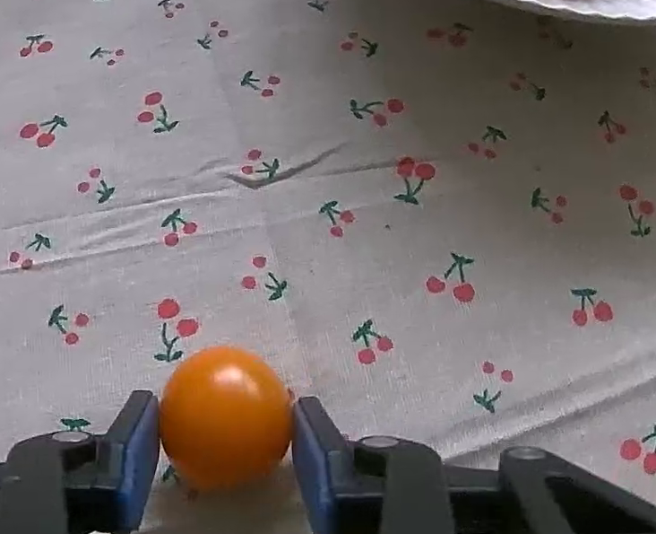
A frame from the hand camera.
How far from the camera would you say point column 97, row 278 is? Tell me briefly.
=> The z-distance from the camera to point column 97, row 278 is 19.3 centimeters.
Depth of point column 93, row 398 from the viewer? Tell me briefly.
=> Relative to the camera, point column 93, row 398 sits at a depth of 17.7 centimeters.
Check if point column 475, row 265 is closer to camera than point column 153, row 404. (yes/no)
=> No
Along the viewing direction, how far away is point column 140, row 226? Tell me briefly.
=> The depth of point column 140, row 226 is 20.1 centimeters.
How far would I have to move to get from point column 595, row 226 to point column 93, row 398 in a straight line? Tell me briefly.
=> The real-world distance between point column 595, row 226 and point column 93, row 398 is approximately 16.1 centimeters.
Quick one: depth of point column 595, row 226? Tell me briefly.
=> In this image, the depth of point column 595, row 226 is roughly 20.3 centimeters.
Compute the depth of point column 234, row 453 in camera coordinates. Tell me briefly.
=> The range from the camera to point column 234, row 453 is 14.3 centimeters.
